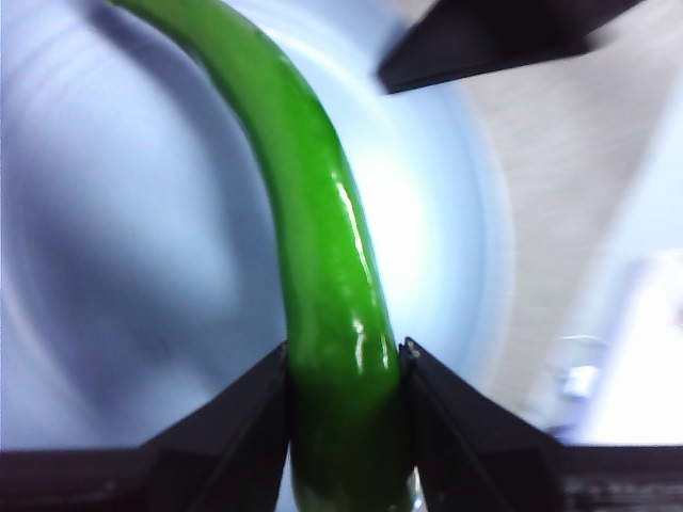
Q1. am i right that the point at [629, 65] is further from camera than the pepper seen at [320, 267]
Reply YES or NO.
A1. YES.

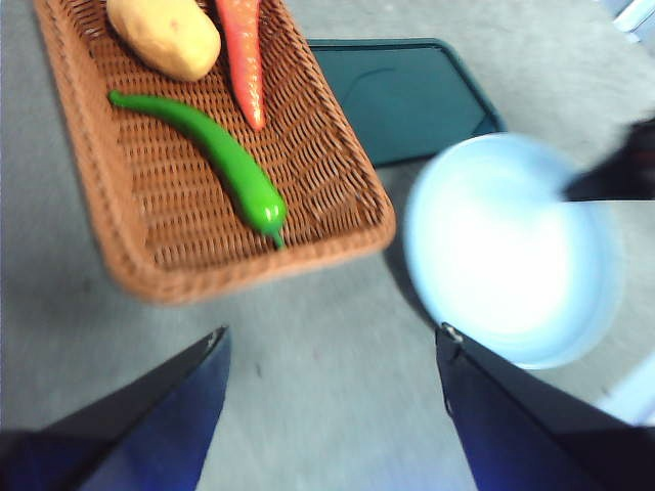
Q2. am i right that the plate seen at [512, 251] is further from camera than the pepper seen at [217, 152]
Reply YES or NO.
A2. YES.

